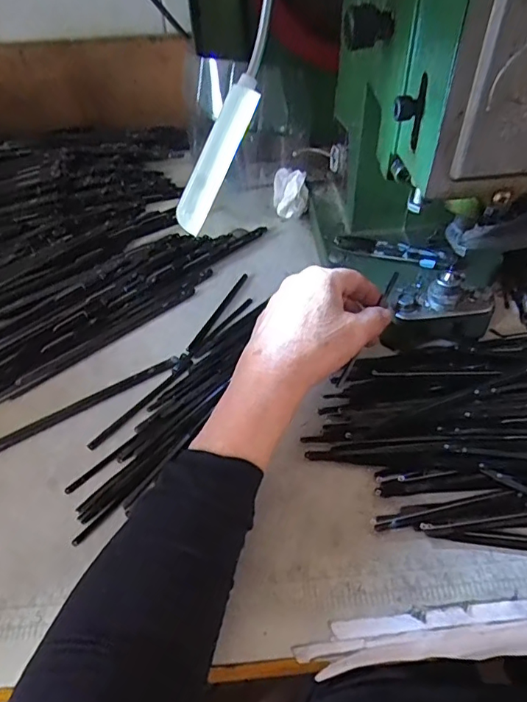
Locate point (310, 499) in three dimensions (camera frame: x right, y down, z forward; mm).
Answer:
(31, 95, 341)

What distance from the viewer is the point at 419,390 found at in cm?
36.9

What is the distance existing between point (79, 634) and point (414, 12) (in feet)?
1.097

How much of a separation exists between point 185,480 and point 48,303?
24.6 centimetres

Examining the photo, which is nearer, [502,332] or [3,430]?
[3,430]

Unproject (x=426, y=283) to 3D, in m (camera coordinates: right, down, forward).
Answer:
(0.132, -0.054, 0.429)

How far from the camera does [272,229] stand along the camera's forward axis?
1.715 feet

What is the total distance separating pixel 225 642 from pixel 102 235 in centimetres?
37.0

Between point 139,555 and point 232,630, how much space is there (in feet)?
0.264

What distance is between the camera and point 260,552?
0.322 meters

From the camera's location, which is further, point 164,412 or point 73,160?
point 73,160

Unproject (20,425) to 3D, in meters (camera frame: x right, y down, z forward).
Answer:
(-0.177, 0.054, 0.386)

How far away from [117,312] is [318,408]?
0.187 meters

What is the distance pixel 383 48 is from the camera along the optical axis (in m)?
0.320

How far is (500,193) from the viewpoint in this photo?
0.298m

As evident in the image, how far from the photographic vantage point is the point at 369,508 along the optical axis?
1.099ft

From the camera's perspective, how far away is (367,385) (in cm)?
38.0

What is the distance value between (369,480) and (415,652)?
0.099m

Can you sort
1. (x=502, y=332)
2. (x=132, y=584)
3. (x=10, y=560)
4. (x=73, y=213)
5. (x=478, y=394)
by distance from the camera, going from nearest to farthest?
(x=132, y=584) < (x=10, y=560) < (x=478, y=394) < (x=502, y=332) < (x=73, y=213)

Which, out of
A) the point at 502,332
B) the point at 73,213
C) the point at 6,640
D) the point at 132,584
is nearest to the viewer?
the point at 132,584

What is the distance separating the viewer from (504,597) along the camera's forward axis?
0.299 m

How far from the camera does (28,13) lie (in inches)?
22.15

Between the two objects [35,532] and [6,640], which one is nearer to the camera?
[6,640]
